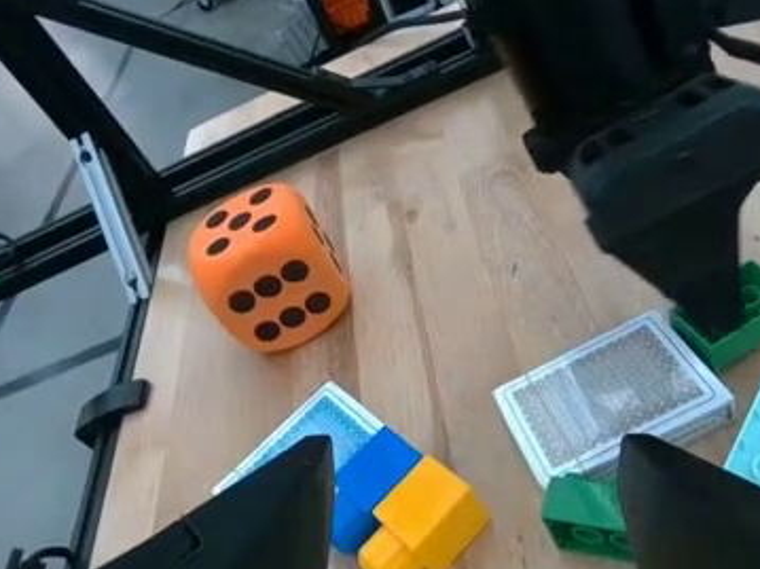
1. Is a rightward sweep from the image centre the one that risks meeting the green brick near x=583, y=517?
yes
2. To fill a windowsill from end to end, which would you need a greater number of, the orange die near x=267, y=269 or the yellow brick near x=432, y=512?
the yellow brick
3. If a strip of tape covers one side edge of the picture far enough to hide the yellow brick near x=432, y=512 but not the orange die near x=267, y=269, which edge is it on: left or right?
right
4. If only a small patch of counter is free, is the orange die near x=267, y=269 the better one to put there rather than the yellow brick near x=432, y=512?
no
5. Which way does the yellow brick near x=432, y=512 slide in the picture if it's pulled away from the orange die near x=267, y=269, right or left?
right
6. If the centre marker had to be moved to sit on the green brick near x=583, y=517, should the marker go right or left?
right
